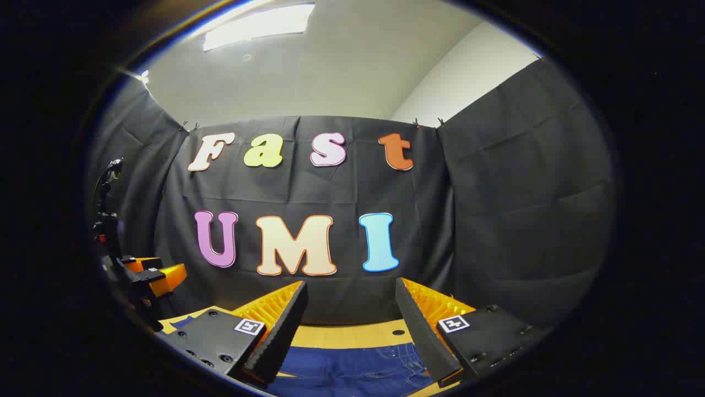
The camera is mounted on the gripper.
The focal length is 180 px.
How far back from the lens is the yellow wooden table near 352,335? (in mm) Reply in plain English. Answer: Seen from the camera, the yellow wooden table near 352,335 lies at a depth of 560 millimetres.
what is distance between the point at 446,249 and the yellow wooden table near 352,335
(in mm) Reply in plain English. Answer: The direct distance between the point at 446,249 and the yellow wooden table near 352,335 works out to 688 millimetres.
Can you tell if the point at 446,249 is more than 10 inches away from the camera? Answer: yes
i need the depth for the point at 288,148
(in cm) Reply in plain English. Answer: The point at 288,148 has a depth from the camera of 78.5 centimetres.
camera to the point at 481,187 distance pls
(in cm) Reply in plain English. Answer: The point at 481,187 is at a depth of 72.9 centimetres.
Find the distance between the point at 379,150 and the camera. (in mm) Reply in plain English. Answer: The point at 379,150 lies at roughly 890 millimetres from the camera.
